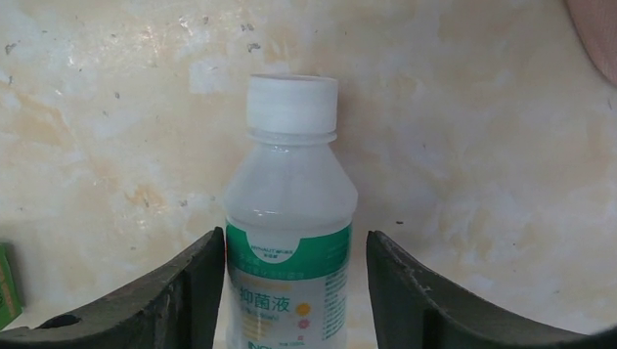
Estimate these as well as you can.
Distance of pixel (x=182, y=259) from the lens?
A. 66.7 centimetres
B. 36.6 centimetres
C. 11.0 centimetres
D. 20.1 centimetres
C. 11.0 centimetres

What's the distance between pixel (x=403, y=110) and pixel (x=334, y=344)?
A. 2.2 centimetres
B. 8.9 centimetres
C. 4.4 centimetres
B. 8.9 centimetres

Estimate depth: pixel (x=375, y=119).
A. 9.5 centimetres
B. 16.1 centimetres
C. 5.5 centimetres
B. 16.1 centimetres

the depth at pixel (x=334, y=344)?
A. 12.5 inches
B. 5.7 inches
B. 5.7 inches

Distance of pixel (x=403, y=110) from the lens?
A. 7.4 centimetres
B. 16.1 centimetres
B. 16.1 centimetres

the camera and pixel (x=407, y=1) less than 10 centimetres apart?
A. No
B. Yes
A. No

